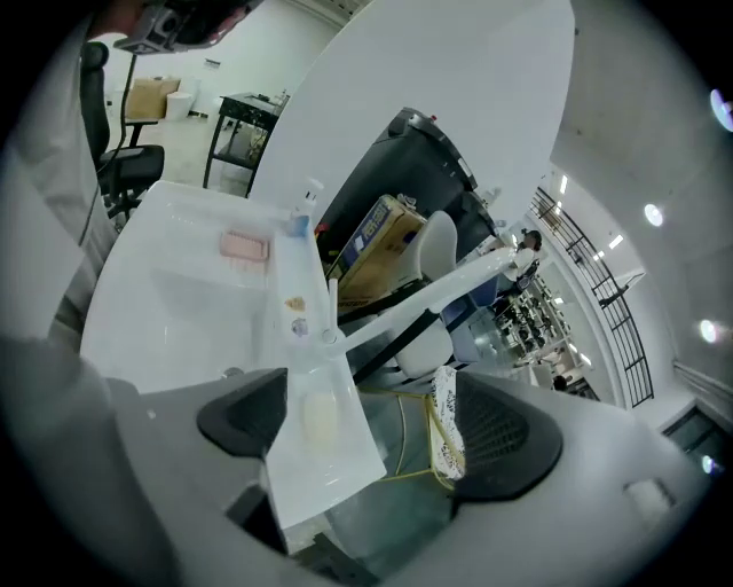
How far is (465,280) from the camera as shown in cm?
12.6

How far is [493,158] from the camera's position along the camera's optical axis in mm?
1427

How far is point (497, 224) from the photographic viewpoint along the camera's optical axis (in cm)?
122.9

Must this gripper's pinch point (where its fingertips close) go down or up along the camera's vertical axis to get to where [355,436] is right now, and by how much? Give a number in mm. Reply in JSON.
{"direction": "down", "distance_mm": 205}

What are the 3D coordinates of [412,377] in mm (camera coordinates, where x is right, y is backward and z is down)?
(142, -526, 296)

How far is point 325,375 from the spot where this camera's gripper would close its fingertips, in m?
0.23

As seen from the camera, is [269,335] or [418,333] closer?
[269,335]

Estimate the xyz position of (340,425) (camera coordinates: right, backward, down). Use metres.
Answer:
(-0.051, -0.253, 0.241)

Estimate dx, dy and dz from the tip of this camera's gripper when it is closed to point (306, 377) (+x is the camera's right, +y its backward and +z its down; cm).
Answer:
(-10.6, -17.0, 10.6)

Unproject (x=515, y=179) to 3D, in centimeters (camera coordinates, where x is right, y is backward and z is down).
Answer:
(210.0, -179.0, -157.0)

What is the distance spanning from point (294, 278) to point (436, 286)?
344mm

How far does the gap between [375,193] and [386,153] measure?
193 mm

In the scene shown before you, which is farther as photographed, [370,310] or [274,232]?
[370,310]

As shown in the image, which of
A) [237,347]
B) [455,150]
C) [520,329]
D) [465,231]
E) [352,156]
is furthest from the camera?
[520,329]

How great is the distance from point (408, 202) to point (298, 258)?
0.52 m

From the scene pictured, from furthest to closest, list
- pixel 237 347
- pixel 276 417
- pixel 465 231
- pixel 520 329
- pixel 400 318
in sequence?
pixel 520 329 > pixel 465 231 > pixel 237 347 > pixel 400 318 > pixel 276 417

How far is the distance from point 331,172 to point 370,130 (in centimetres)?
15.9

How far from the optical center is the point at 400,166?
671 millimetres

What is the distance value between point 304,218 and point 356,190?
462mm

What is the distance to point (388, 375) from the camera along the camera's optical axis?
1012 millimetres

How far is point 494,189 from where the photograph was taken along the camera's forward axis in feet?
6.17

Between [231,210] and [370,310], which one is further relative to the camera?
[370,310]

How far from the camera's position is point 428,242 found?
0.62 metres

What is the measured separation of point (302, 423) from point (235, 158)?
1848 mm

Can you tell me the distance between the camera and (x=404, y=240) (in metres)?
0.75

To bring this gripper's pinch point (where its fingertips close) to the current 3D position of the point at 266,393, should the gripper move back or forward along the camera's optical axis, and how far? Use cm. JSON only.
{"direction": "back", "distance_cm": 4.7}

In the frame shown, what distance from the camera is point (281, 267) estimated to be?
382 millimetres
